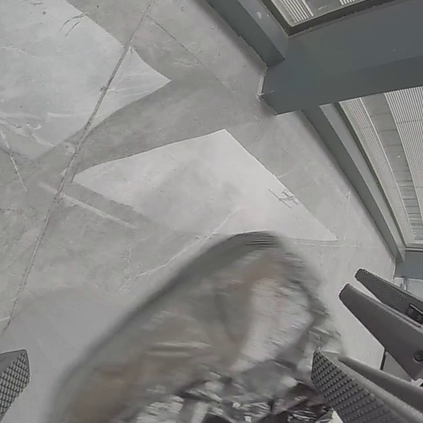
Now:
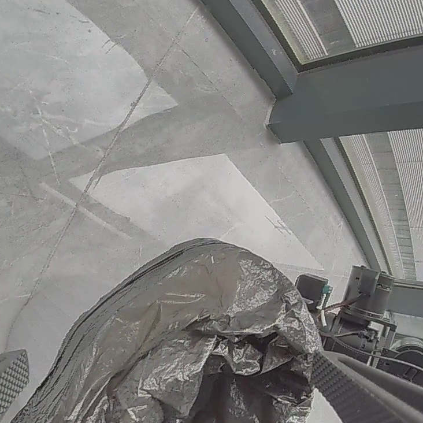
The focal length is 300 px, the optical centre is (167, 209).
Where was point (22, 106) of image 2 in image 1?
out of view
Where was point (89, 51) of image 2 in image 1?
[46, 36]
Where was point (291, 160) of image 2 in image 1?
[290, 131]
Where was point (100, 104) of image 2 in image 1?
[64, 94]
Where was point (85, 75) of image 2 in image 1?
[43, 64]
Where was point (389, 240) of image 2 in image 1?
[397, 204]
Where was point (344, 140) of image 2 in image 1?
[343, 105]
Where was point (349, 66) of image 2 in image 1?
[340, 24]
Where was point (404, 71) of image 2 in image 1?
[405, 23]
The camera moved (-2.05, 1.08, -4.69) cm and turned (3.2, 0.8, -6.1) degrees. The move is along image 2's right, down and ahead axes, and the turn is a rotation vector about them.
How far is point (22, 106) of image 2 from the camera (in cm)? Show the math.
Same point in image 1: out of view, so can't triangulate
Depth ~ 29.9 cm
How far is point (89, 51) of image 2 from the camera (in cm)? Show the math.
Same point in image 1: (46, 36)
Lens distortion: too large to triangulate
Depth ~ 34.6 cm
